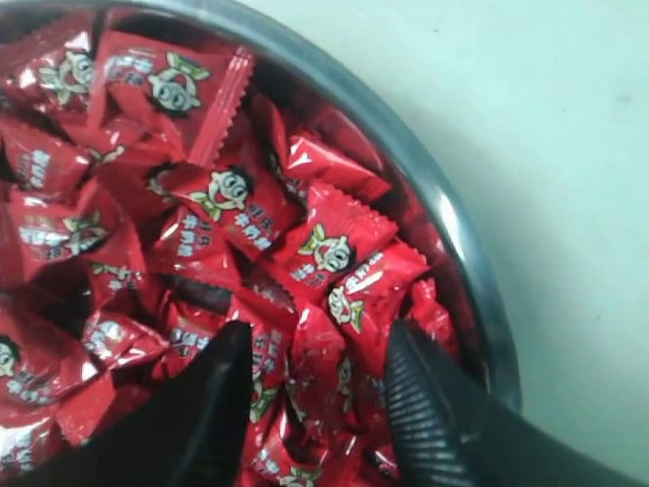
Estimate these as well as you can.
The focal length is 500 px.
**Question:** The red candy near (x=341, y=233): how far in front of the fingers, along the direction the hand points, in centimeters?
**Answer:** Roughly 3cm ahead of the tips.

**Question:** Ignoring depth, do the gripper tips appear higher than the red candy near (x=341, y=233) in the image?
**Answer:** No.

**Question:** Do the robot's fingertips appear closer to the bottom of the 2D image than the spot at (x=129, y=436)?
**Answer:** No.

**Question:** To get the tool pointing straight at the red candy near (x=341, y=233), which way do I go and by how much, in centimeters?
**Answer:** Translate 1cm right and 2cm up.

